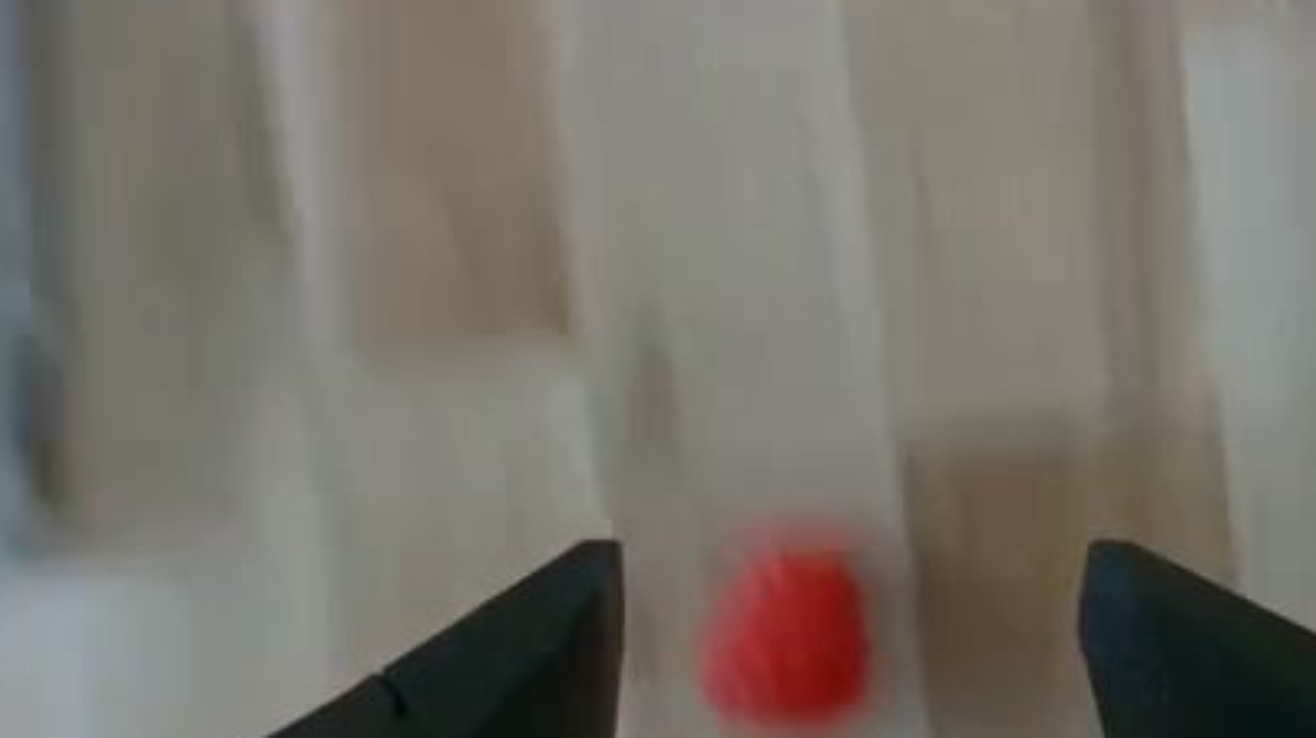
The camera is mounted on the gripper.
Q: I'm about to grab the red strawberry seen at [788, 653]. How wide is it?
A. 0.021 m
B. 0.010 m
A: A. 0.021 m
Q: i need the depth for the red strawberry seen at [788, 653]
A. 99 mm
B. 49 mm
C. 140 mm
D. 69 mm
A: C. 140 mm
